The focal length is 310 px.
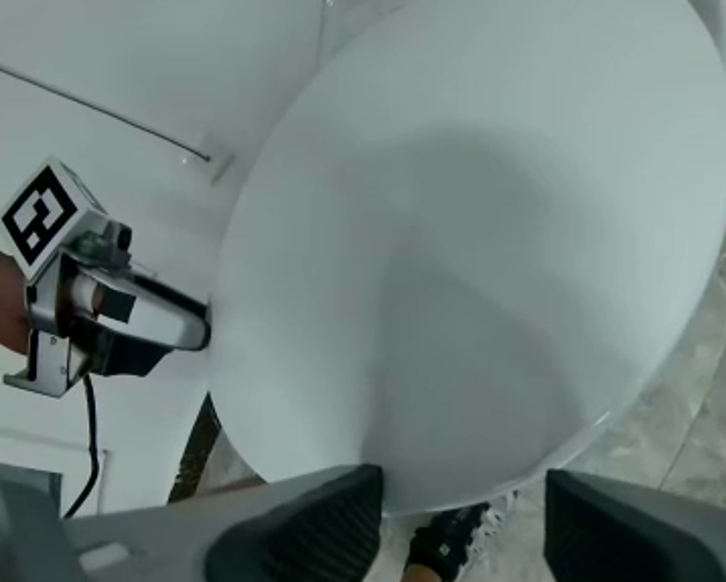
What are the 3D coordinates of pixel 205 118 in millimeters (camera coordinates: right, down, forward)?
(-398, -411, 710)

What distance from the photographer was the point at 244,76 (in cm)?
71.2

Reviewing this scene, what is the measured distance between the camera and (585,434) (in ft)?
0.25

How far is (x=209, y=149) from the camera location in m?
0.74

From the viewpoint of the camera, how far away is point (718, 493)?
0.615 feet

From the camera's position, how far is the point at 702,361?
0.27 metres

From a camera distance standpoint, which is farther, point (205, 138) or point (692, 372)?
point (205, 138)

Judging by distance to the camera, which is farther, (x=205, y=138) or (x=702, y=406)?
(x=205, y=138)

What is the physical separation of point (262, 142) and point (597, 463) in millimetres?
1026

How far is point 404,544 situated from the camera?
0.48m

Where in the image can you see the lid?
(479,228)

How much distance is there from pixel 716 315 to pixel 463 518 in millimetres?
532

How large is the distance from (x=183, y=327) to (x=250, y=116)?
74.3cm

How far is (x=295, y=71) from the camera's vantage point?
0.77 m

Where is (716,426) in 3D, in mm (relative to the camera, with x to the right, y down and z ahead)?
(505, 200, 226)

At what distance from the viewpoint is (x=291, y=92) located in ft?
2.60
